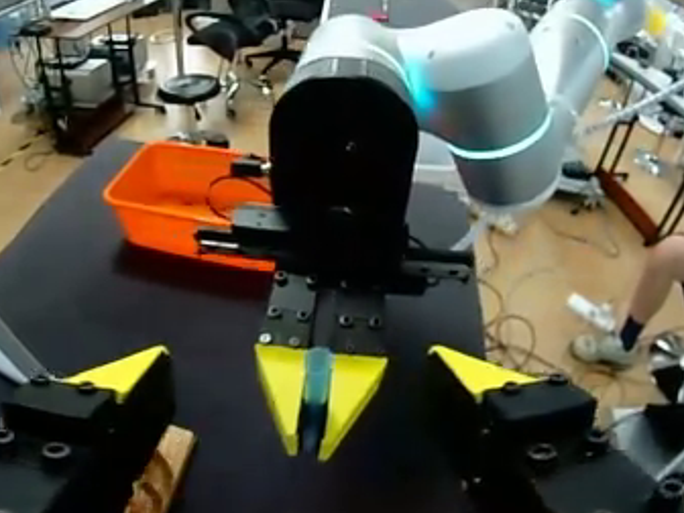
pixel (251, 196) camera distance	0.63 m.
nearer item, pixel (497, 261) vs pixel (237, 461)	Pixel (237, 461).
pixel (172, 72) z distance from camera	2.79 m.
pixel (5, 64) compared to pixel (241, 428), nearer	Pixel (241, 428).
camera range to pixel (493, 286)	1.65 m.
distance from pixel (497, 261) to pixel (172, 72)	2.56 m.
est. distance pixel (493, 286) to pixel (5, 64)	4.44 m.
